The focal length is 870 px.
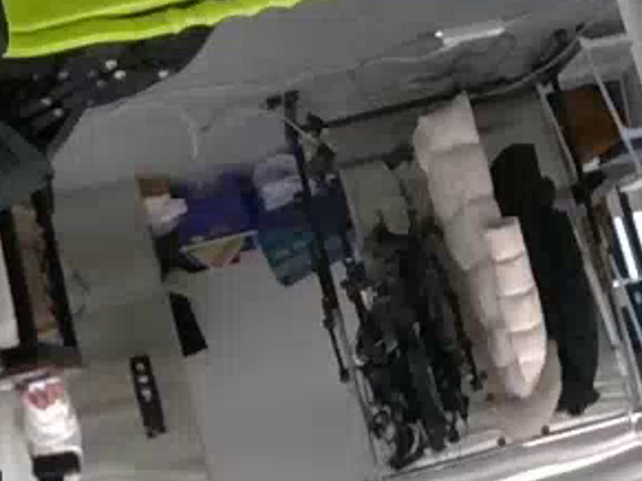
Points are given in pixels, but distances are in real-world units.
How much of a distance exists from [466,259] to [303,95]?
91.0cm

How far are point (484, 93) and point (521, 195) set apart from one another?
2.249 ft

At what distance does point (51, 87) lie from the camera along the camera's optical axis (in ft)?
1.45

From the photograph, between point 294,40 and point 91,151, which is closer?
point 294,40

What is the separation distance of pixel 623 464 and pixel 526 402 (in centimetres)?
72.7

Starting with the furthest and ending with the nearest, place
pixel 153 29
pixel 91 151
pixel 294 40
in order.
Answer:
1. pixel 91 151
2. pixel 294 40
3. pixel 153 29

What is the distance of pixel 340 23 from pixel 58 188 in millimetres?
1622

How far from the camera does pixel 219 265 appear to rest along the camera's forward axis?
4.99m

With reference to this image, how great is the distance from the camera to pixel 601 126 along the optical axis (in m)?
4.01

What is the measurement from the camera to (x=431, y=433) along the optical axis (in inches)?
125.68

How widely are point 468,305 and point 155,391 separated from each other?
1420 millimetres

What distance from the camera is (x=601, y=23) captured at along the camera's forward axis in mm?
3425

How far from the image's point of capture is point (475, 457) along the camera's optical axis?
11.729ft

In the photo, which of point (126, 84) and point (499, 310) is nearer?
point (126, 84)

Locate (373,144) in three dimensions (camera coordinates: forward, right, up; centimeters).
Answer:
(378.1, 23.2, 41.6)

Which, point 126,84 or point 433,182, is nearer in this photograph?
point 126,84

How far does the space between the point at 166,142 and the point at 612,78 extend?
2056 mm

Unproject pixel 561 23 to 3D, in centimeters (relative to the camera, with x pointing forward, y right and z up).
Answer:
(334.5, 93.1, 84.1)

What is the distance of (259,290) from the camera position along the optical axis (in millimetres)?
5168

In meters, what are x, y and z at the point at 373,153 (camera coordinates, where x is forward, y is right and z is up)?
(3.777, 0.232, 0.377)

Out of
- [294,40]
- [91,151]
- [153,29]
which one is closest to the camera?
[153,29]

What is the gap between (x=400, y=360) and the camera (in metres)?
3.28

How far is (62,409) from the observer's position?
2.03 m
